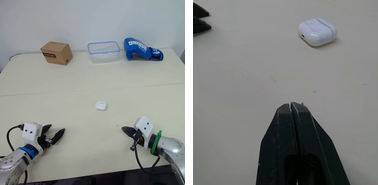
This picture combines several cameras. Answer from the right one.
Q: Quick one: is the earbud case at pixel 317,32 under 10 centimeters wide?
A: yep
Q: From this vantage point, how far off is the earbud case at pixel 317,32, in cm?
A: 21.1 centimeters
